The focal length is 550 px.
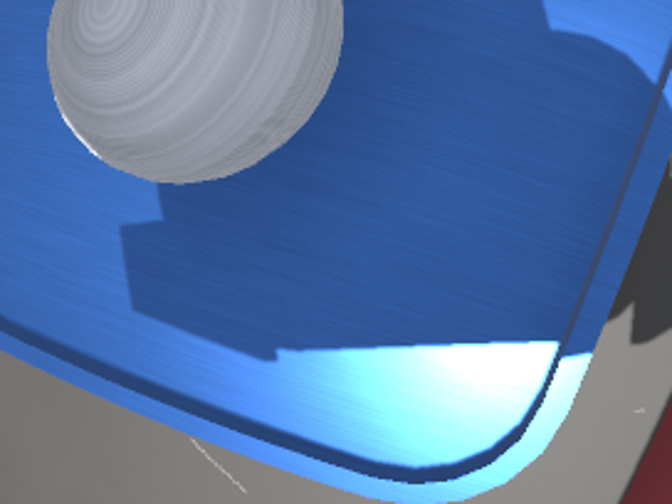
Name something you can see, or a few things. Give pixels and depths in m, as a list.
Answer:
- tray (428, 142): 0.141 m
- ball (196, 35): 0.088 m

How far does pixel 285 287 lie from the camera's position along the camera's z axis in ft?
0.516

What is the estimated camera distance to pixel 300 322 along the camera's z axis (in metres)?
0.158

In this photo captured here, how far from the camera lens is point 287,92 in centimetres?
10.4

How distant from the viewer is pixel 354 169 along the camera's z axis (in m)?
0.147

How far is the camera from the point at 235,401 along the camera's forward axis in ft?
0.552

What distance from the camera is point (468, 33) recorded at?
13.4 centimetres
